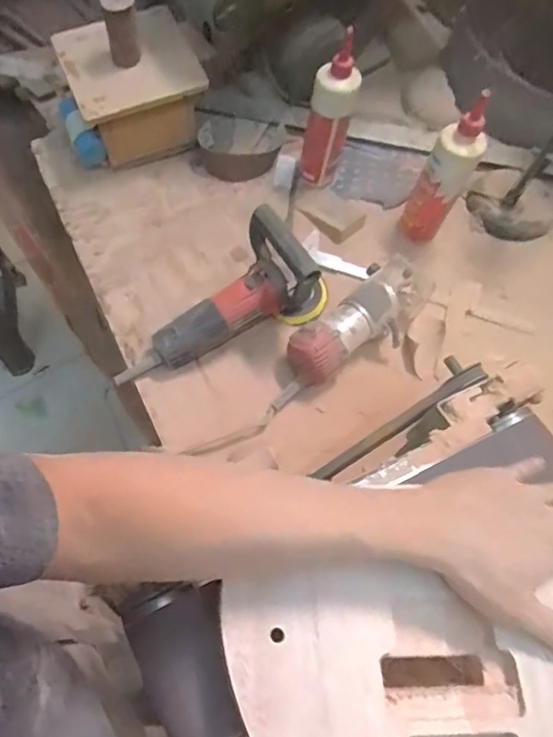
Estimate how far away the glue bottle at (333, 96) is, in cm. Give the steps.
Edge pixels: (351, 25), (311, 185)
True size ≈ 26.1 cm
Size in pixels = √((351 - 311)² + (185 - 25)²) = 165 px
Focal length ≈ 540 px
Distance = focal length · true size / size in pixels = 540 · 26.1 / 165 = 85.4 cm
